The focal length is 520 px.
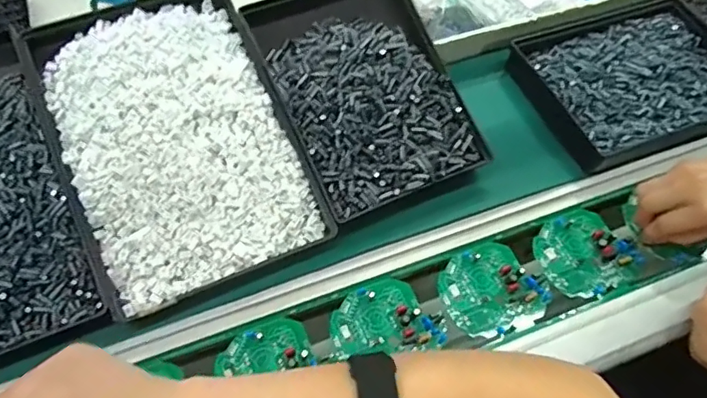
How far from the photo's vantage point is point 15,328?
0.39 m

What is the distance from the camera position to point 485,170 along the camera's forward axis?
529 millimetres

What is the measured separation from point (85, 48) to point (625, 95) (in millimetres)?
542

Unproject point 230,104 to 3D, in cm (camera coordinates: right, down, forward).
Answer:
(-11.3, -8.6, 47.6)

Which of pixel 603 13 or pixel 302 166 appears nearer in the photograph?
pixel 302 166

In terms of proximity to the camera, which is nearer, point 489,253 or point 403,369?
point 403,369

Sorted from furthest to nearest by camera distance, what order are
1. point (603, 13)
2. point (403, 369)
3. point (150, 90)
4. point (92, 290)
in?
point (603, 13)
point (150, 90)
point (92, 290)
point (403, 369)

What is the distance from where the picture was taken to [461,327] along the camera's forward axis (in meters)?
0.46

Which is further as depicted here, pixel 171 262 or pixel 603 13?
pixel 603 13

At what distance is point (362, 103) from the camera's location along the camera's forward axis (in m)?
0.50

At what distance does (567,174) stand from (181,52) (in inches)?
15.56

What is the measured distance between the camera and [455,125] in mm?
509

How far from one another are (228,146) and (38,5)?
51.1cm

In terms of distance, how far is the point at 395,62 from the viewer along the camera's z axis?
51.9cm

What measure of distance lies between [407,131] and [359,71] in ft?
0.24

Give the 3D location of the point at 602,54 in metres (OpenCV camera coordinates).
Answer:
(0.276, -0.160, 0.599)

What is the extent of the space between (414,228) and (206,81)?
0.769 feet

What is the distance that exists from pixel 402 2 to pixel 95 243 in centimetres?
36.9

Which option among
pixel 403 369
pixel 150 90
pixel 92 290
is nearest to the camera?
pixel 403 369

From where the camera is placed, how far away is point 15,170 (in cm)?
43.3

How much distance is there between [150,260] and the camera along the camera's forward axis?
43.0 cm

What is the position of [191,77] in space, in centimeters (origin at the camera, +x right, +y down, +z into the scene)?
(-14.7, -11.0, 47.1)

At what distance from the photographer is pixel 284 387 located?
296 millimetres
